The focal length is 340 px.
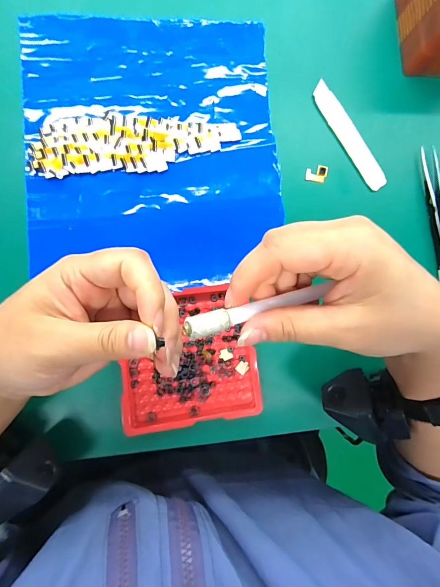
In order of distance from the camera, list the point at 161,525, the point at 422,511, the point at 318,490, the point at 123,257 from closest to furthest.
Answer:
1. the point at 123,257
2. the point at 161,525
3. the point at 422,511
4. the point at 318,490

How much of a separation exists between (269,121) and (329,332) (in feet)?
0.674

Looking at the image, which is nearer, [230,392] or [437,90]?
[230,392]

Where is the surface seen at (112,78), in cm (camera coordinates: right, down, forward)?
(-8.6, -17.4, 28.0)

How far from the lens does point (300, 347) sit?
277 mm

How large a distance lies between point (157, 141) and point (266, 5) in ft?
0.514

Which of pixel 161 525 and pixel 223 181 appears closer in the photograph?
pixel 161 525

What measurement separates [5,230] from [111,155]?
9.5 centimetres

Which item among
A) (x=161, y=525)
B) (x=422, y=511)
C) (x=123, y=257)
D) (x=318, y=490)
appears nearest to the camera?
(x=123, y=257)

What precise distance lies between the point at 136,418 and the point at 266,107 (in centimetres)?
27.0

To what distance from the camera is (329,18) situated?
290 millimetres

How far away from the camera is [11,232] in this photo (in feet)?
0.870

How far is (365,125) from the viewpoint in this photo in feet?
0.952

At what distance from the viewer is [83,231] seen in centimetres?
26.9

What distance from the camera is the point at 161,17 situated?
0.284 m

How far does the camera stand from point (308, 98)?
0.942 feet

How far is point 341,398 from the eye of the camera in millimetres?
220

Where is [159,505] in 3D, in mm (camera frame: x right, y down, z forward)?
(-38, 139, 233)

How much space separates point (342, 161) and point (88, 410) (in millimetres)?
283

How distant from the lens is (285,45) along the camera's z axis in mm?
288

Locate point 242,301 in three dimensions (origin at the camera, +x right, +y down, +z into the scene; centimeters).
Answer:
(1.2, 0.3, 16.8)

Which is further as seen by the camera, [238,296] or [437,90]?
[437,90]

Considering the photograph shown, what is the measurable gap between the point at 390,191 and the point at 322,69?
0.122 meters
